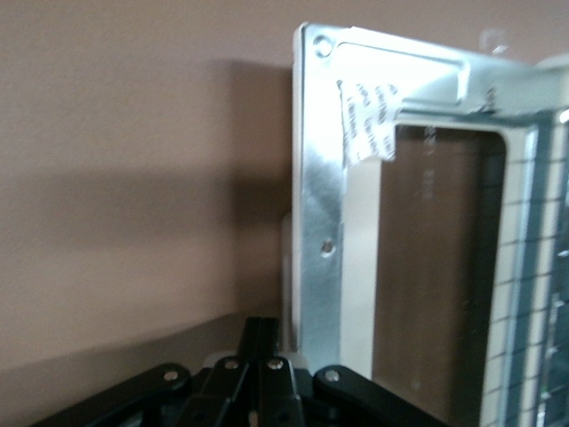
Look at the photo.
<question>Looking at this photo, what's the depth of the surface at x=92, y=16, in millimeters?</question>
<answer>127 millimeters.</answer>
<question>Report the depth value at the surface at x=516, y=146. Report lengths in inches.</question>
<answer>7.8 inches.</answer>
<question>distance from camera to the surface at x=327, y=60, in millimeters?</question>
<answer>128 millimeters.</answer>
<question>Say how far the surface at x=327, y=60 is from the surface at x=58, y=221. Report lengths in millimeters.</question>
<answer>119 millimeters.</answer>
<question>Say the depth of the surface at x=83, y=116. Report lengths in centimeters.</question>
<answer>13.0 centimeters.</answer>
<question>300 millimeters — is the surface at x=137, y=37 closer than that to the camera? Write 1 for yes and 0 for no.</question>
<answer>1</answer>
